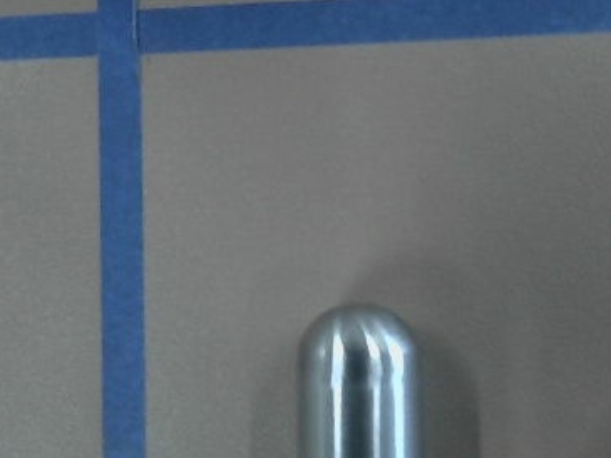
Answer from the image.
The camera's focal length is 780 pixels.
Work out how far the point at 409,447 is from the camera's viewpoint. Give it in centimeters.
14.7 cm
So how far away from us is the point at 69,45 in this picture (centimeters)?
17.3 cm
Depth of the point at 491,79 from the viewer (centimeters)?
15.9 cm
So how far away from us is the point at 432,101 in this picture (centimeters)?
16.1 cm
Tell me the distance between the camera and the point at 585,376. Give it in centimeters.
15.8 cm
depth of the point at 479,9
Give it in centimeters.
15.9 cm
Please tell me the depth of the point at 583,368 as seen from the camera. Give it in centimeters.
15.8 cm
